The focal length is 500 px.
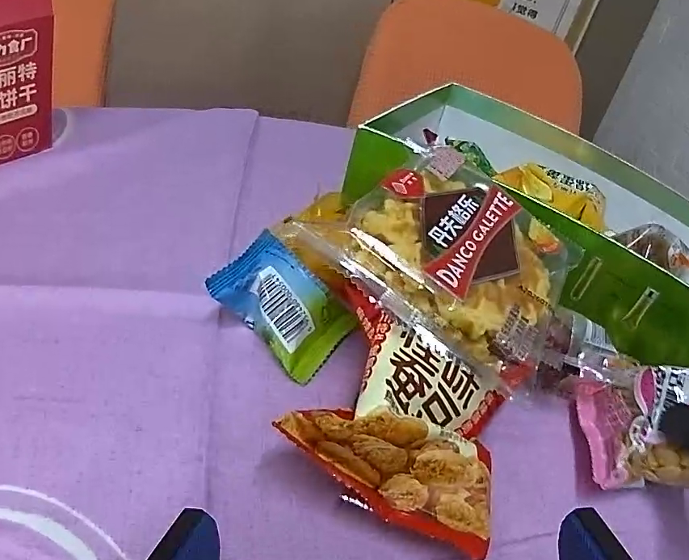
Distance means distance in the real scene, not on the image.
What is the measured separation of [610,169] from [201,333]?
369 mm

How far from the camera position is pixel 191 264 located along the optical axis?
25.0 centimetres

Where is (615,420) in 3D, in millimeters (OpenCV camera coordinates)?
(120, 58, 190)

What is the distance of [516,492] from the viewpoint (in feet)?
0.590

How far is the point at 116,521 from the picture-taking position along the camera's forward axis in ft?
0.457

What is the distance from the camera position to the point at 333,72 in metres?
0.751

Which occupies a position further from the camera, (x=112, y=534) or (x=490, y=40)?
(x=490, y=40)

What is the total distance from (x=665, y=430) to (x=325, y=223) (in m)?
0.170

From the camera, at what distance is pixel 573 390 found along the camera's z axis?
0.709 feet

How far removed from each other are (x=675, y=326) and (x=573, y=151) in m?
0.222

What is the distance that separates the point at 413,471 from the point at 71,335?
15.7 cm

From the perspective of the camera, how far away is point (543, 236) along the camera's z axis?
0.217 m

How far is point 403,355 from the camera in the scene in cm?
16.6

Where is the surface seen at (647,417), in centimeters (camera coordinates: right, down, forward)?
(13.4, 5.6, 18.5)

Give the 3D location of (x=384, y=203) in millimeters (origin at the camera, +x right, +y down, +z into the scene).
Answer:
(16, -31, 197)

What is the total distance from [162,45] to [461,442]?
74.0 centimetres

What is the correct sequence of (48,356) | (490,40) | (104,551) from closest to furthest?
(104,551), (48,356), (490,40)

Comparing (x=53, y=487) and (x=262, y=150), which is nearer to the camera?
(x=53, y=487)

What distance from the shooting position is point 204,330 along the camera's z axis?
0.216 meters

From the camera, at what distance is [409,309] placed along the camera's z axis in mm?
172

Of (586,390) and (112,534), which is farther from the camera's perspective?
(586,390)

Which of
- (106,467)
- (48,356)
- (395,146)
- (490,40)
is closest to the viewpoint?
(106,467)
